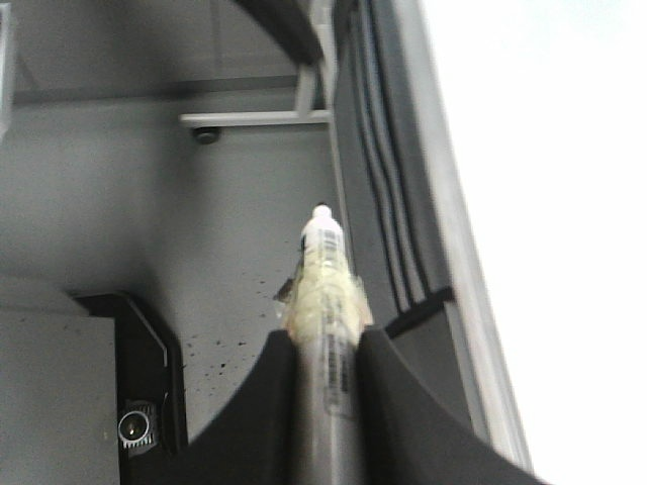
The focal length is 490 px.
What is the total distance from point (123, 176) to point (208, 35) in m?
0.38

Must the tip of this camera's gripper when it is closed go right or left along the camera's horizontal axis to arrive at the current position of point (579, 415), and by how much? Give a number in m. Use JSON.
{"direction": "right", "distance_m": 0.123}

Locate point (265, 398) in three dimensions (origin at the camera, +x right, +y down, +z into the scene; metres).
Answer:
(-0.010, 0.028, 0.084)

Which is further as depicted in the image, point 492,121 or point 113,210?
point 113,210

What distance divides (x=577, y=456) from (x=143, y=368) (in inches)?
31.64

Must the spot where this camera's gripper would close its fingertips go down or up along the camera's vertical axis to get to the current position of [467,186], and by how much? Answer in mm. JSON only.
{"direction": "up", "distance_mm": 60}

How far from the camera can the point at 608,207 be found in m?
0.25

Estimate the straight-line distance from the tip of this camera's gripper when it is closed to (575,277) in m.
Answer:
0.19

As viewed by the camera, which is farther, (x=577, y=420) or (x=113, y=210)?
(x=113, y=210)

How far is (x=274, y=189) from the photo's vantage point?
1.20 metres

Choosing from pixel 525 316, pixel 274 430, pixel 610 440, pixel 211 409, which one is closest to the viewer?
pixel 274 430

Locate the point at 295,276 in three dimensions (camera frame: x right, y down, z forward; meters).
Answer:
(-0.010, 0.013, 0.148)

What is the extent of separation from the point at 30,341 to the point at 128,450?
0.914 feet

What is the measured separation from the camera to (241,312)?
1087 mm

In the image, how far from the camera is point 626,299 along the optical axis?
0.24 meters

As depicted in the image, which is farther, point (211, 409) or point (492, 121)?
point (211, 409)

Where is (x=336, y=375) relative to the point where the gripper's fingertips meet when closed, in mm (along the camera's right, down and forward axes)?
(1, -3, -16)

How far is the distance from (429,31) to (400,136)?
138 millimetres

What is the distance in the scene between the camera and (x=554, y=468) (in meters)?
0.25

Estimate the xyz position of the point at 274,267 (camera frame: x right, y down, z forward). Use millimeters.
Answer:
(-122, 81, 1131)

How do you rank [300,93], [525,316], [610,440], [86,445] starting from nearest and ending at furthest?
[610,440], [525,316], [86,445], [300,93]

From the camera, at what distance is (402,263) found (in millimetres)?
489

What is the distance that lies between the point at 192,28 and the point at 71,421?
753mm

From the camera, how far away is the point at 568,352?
9.95 inches

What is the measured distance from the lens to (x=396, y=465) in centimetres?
6.6

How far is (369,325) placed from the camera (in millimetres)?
125

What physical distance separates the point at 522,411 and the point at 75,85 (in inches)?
47.62
